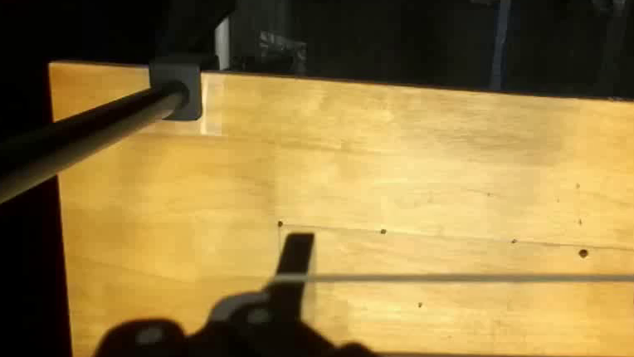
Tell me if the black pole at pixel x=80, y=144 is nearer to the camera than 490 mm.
Yep
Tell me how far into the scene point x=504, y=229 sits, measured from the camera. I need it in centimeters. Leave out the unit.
58.4
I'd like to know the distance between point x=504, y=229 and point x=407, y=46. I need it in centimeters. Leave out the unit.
75.9
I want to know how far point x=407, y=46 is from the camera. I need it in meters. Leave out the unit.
1.268
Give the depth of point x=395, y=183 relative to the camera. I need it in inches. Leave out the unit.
23.0
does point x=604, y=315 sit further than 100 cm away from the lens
Nope
